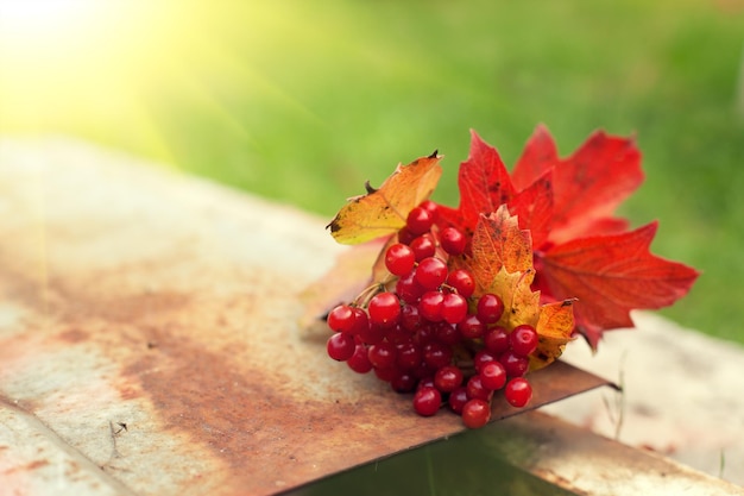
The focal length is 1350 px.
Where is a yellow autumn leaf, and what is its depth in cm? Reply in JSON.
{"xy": [386, 202], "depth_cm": 42.3}
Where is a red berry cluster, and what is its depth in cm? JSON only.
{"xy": [434, 327], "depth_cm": 42.2}
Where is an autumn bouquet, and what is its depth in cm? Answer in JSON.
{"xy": [495, 272], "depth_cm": 41.7}
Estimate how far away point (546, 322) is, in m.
0.412
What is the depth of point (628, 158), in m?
0.477
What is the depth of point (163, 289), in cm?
53.0
